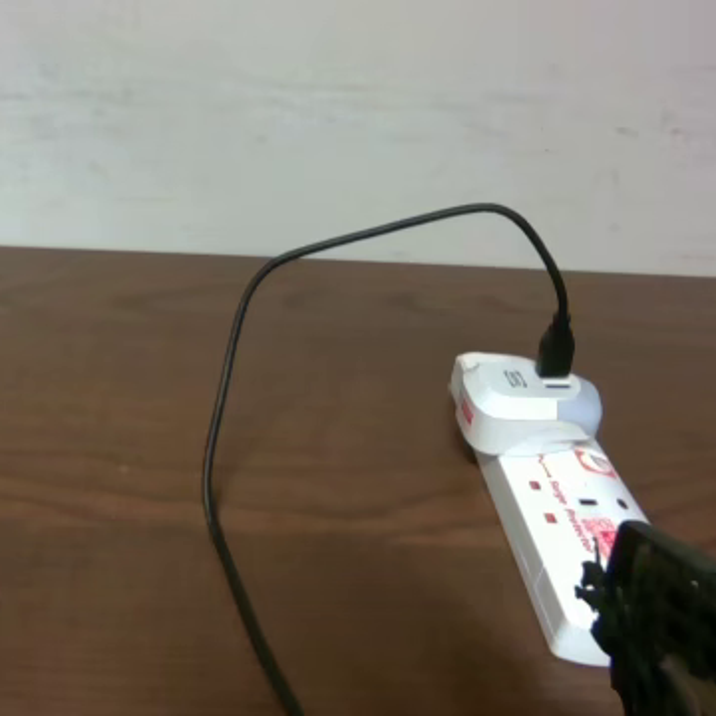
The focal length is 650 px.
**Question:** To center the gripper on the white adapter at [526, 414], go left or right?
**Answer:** Confirmed: right.

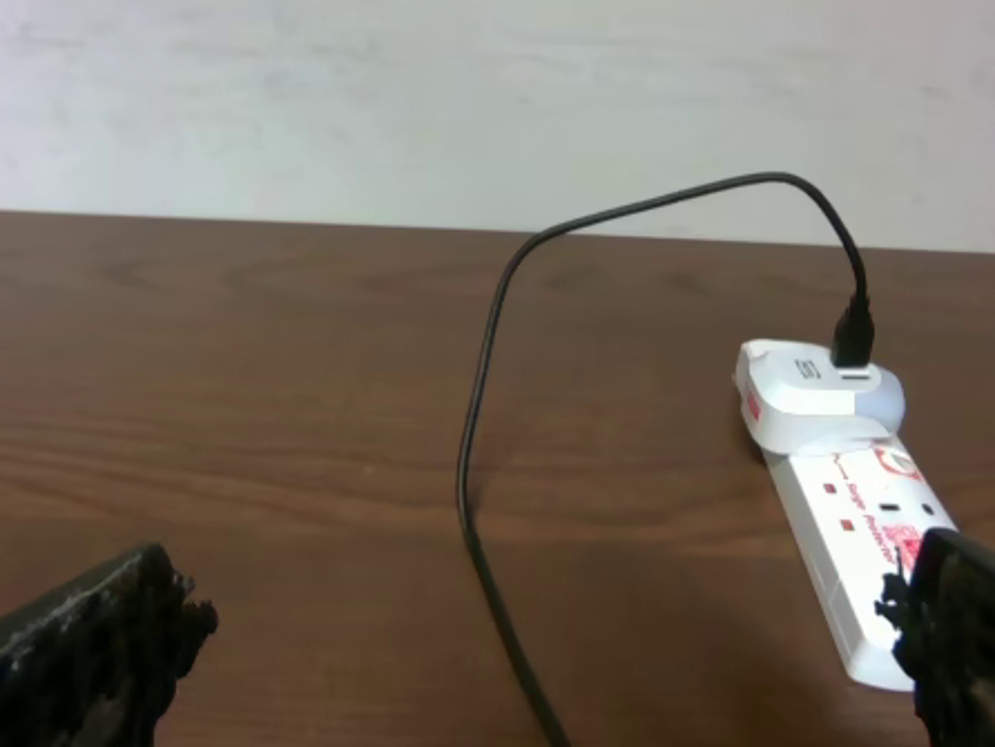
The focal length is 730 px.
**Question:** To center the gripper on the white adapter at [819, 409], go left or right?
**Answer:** Confirmed: right.

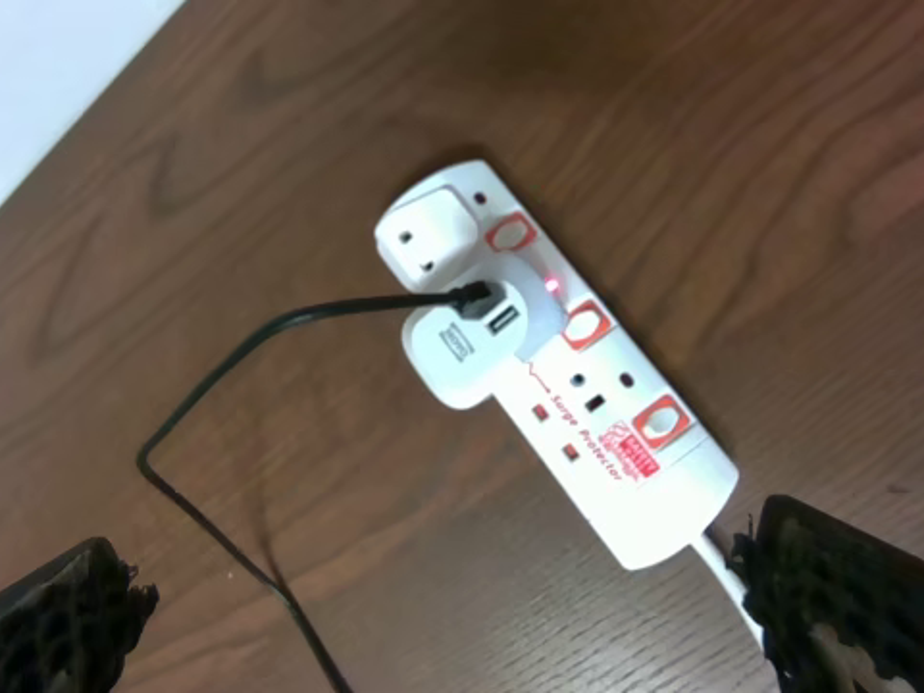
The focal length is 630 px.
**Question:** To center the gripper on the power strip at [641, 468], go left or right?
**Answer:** Confirmed: right.

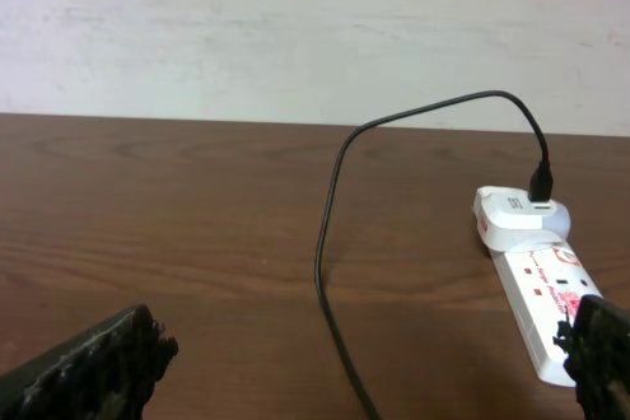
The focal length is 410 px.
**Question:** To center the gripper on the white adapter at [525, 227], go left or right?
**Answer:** Confirmed: right.

